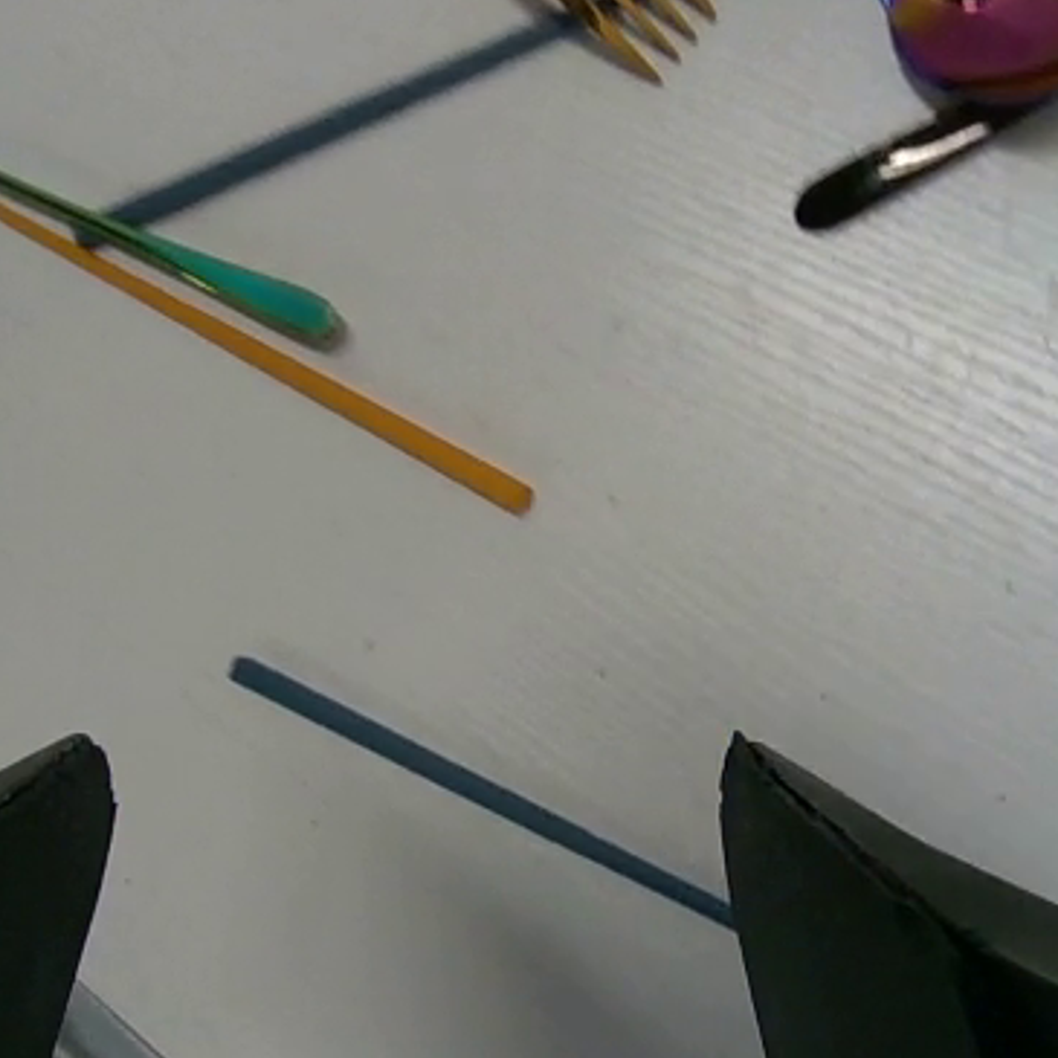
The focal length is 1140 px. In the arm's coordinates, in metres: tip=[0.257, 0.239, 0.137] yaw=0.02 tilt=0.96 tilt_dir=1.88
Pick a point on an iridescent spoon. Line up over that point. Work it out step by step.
Iridescent spoon: at (1027, 1)
Where the gripper would land: (639, 720)
Gap right in the picture: about 0.080 m
Gap up in the picture: about 0.136 m
Picture right, in the arm's axes = (cos(yaw), sin(yaw)) = (cos(0.02), sin(0.02)) = (1.000, 0.020)
Picture up, in the arm's axes = (-sin(yaw), cos(yaw)) = (-0.020, 1.000)
Move = gap right * picture right + gap up * picture up = 0.080 * (1.000, 0.020) + 0.136 * (-0.020, 1.000) = (0.077, 0.138) m
Target = tip + move = (0.257, 0.239) + (0.077, 0.138) = (0.334, 0.377) m
Distance to move = sqrt(0.077^2 + 0.138^2) = 0.158 m
Lined up before moving (within 0.02 m)? 0.158 >= 0.02, so no
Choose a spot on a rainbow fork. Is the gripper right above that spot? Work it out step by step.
Rainbow fork: at (27, 189)
Where the gripper would land: (639, 720)
Gap right in the picture: about -0.179 m
Gap up in the picture: about 0.150 m
Picture right, in the arm's axes = (cos(yaw), sin(yaw)) = (cos(0.02), sin(0.02)) = (1.000, 0.020)
Picture up, in the arm's axes = (-sin(yaw), cos(yaw)) = (-0.020, 1.000)
Move = gap right * picture right + gap up * picture up = -0.179 * (1.000, 0.020) + 0.150 * (-0.020, 1.000) = (-0.182, 0.146) m
Target = tip + move = (0.257, 0.239) + (-0.182, 0.146) = (0.075, 0.385) m
Distance to move = sqrt((-0.182)^2 + 0.146^2) = 0.233 m
Lined up (within 0.02 m)? 0.233 >= 0.02, so no
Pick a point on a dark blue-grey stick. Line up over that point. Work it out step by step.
Dark blue-grey stick: at (462, 784)
Where the gripper would land: (639, 720)
Gap right in the picture: about -0.045 m
Gap up in the picture: about -0.017 m
Picture right, in the arm's axes = (cos(yaw), sin(yaw)) = (cos(0.02), sin(0.02)) = (1.000, 0.020)
Picture up, in the arm's axes = (-sin(yaw), cos(yaw)) = (-0.020, 1.000)
Move = gap right * picture right + gap up * picture up = -0.045 * (1.000, 0.020) + (-0.017) * (-0.020, 1.000) = (-0.045, -0.018) m
Target = tip + move = (0.257, 0.239) + (-0.045, -0.018) = (0.212, 0.221) m
Distance to move = sqrt((-0.045)^2 + (-0.018)^2) = 0.048 m
Lined up before moving (within 0.02 m)? 0.048 >= 0.02, so no
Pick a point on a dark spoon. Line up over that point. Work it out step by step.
Dark spoon: at (926, 160)
Where the gripper would land: (639, 720)
Gap right in the picture: about 0.062 m
Gap up in the picture: about 0.119 m
Picture right, in the arm's axes = (cos(yaw), sin(yaw)) = (cos(0.02), sin(0.02)) = (1.000, 0.020)
Picture up, in the arm's axes = (-sin(yaw), cos(yaw)) = (-0.020, 1.000)
Move = gap right * picture right + gap up * picture up = 0.062 * (1.000, 0.020) + 0.119 * (-0.020, 1.000) = (0.060, 0.120) m
Target = tip + move = (0.257, 0.239) + (0.060, 0.120) = (0.317, 0.359) m
Distance to move = sqrt(0.060^2 + 0.120^2) = 0.134 m
Lined up before moving (within 0.02 m)? 0.134 >= 0.02, so no
